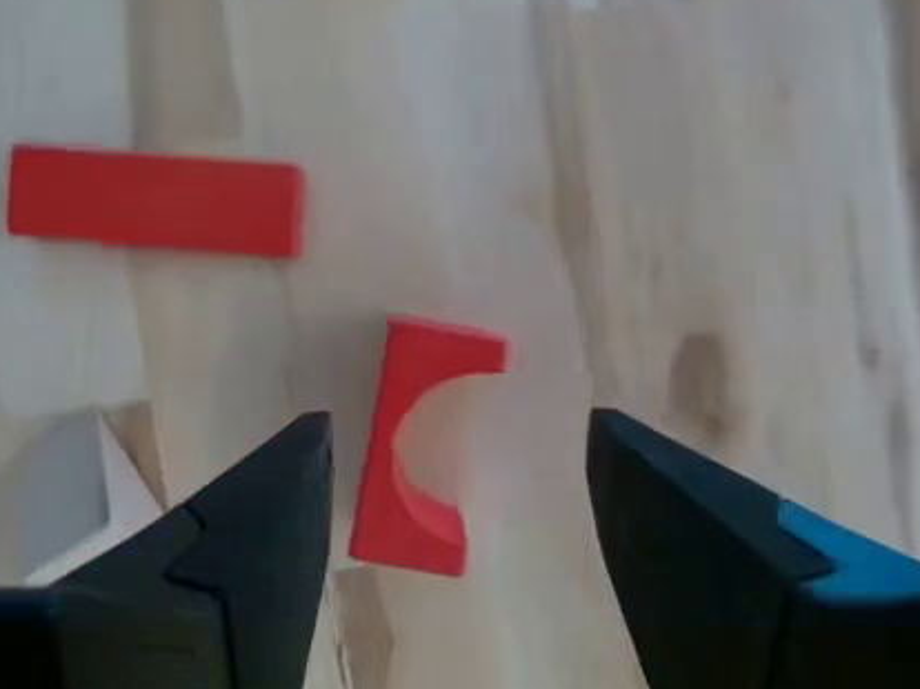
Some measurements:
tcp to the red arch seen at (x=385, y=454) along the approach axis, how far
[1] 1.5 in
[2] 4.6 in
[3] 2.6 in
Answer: [3] 2.6 in
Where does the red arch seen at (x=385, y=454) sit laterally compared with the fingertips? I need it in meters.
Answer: 0.015 m left
